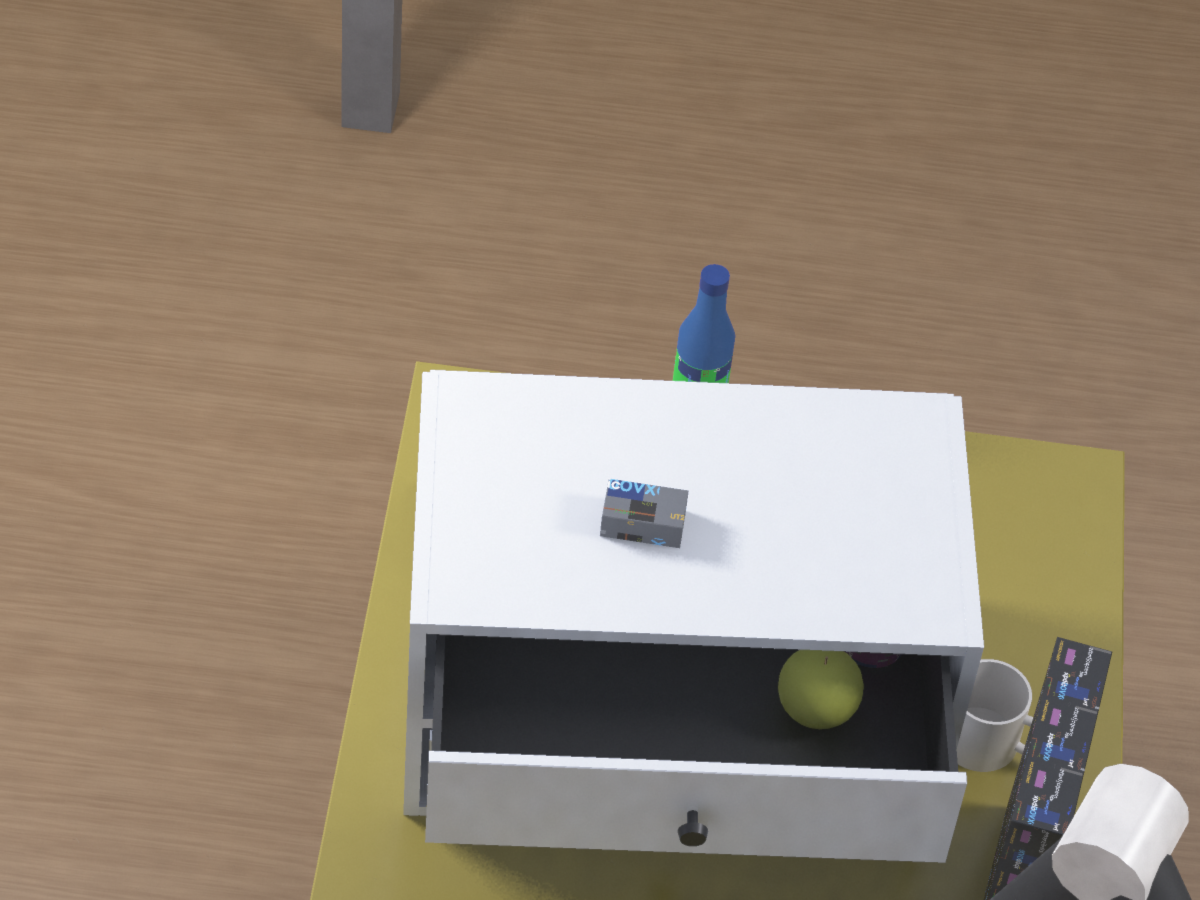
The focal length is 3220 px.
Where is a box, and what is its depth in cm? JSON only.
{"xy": [644, 513], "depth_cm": 297.8}
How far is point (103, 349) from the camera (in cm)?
434.6
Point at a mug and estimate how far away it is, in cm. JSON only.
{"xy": [994, 717], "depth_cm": 327.7}
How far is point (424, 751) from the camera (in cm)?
319.1
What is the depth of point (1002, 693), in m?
3.255
